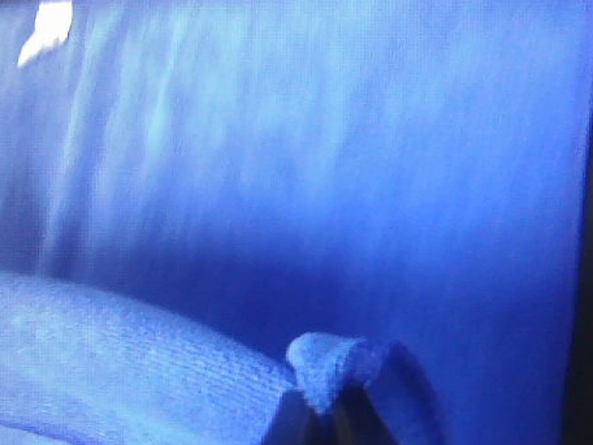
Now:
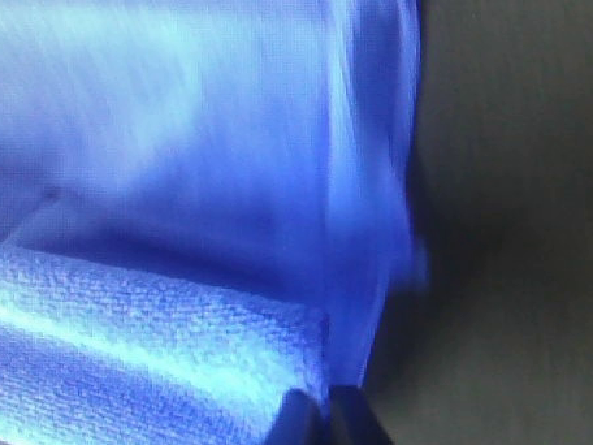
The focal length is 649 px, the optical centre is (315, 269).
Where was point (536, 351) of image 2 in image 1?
out of view
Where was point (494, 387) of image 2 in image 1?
out of view
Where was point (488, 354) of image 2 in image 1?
out of view
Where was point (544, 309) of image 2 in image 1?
out of view
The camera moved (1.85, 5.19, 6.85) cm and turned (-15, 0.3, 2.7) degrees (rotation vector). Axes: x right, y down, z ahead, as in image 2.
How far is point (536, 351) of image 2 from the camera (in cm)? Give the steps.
Match in image 1: out of view, so can't triangulate
Estimated depth ≈ 17.5 cm
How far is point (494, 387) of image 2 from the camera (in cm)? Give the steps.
Match in image 1: out of view, so can't triangulate
Estimated depth ≈ 18.3 cm
